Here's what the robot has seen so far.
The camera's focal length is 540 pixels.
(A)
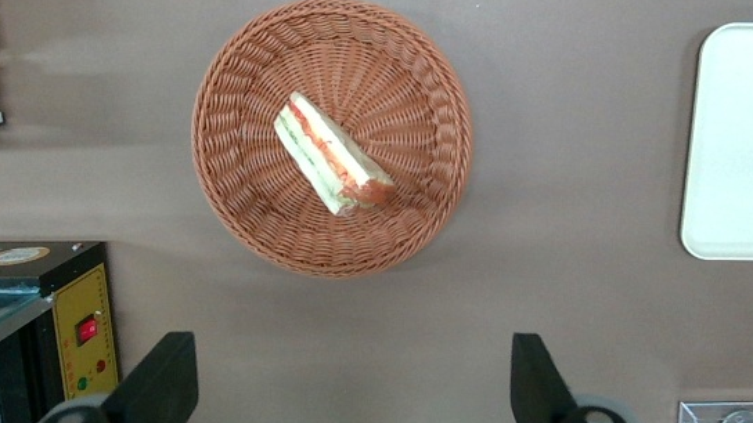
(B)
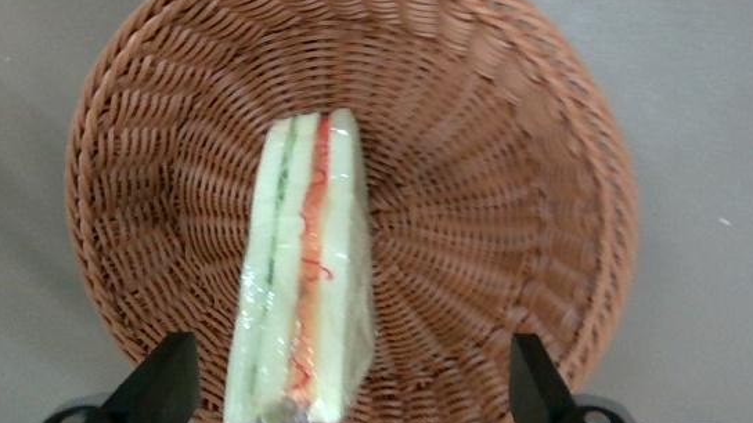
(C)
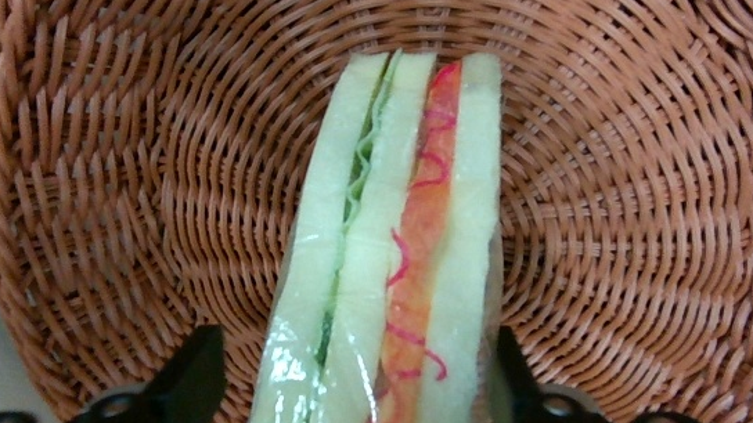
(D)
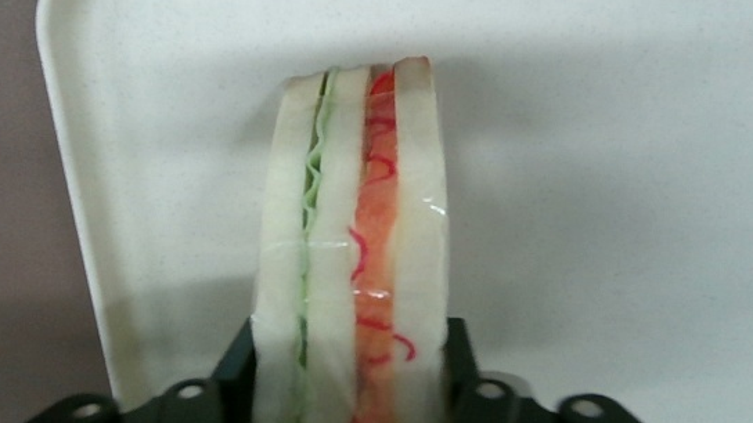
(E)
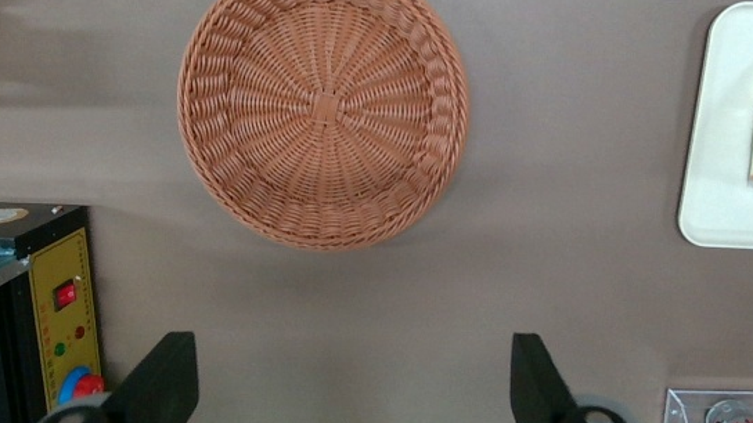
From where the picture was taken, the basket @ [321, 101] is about 57.5 centimeters away.
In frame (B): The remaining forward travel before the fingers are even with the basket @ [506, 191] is 13.7 centimeters.
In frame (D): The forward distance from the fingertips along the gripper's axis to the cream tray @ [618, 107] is 3.3 centimeters.
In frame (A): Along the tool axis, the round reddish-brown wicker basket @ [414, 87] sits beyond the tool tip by 44.0 centimeters.
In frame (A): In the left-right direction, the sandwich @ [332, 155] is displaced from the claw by 4.8 centimeters left.
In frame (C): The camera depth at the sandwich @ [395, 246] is 13.0 centimeters.
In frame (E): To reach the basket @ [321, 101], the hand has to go left.
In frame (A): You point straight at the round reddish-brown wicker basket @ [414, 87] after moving 3.2 centimeters right and 7.1 centimeters up.
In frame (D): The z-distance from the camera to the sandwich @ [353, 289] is 12.6 centimeters.
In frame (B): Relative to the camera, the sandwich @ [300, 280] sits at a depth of 23.6 centimeters.
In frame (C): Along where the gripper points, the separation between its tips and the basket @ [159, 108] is 4.7 centimeters.
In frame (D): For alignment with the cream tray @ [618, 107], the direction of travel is right.
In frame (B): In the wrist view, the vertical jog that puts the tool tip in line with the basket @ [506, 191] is 1.8 centimeters up.
